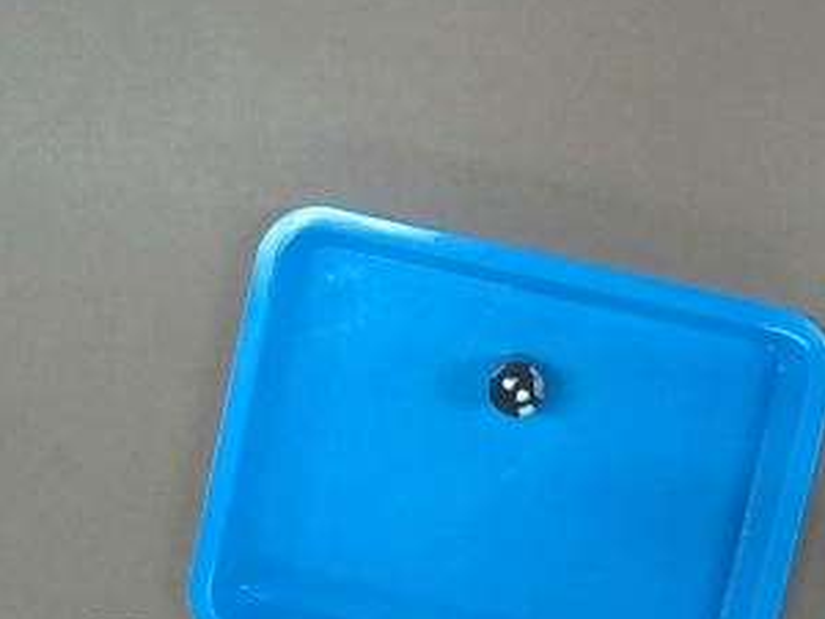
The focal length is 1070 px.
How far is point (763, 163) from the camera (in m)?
0.62
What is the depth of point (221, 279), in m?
0.63
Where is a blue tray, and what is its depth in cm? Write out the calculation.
Pixel: (567, 565)
Endpoints: (223, 416), (792, 545)
Span in the image = √((792 − 223)² + (545 − 416)²) = 583 px
Physical span ≈ 33.1 cm
Distance from the camera = focal length × physical span / span in the image = 1070 × 33.1 / 583 = 60.7 cm
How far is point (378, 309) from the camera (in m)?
0.63
